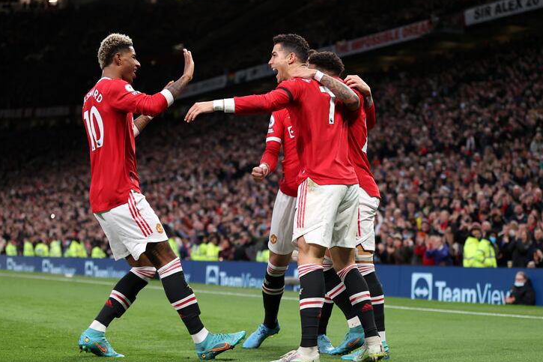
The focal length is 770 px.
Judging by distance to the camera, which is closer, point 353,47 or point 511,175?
point 511,175

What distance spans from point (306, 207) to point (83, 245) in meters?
24.8

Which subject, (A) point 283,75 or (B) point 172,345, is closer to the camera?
(A) point 283,75

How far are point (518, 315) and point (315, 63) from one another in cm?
683

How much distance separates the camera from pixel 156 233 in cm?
595

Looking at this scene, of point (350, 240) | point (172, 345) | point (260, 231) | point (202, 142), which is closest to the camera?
point (350, 240)

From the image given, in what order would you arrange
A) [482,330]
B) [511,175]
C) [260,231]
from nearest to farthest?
[482,330] → [511,175] → [260,231]

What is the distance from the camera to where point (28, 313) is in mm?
10577

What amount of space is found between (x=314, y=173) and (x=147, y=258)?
1.49m

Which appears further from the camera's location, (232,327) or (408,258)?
(408,258)

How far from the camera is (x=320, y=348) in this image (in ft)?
23.0

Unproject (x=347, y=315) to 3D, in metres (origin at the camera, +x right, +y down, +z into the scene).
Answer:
(0.68, 1.20, 6.89)

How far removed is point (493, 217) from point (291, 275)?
18.3 ft

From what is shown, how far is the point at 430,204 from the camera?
19.3 meters

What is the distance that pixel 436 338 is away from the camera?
320 inches

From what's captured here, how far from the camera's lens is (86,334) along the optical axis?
6308 mm

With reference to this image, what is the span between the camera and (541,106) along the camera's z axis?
21206mm

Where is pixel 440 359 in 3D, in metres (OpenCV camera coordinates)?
(1.35, 1.42, 6.18)

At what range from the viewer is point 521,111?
2150 cm

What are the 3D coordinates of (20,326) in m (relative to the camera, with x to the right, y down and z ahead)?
(-2.86, 1.66, 8.82)

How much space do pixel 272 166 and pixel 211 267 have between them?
14793 mm

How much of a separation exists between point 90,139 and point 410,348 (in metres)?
3.43

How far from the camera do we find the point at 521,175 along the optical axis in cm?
1819
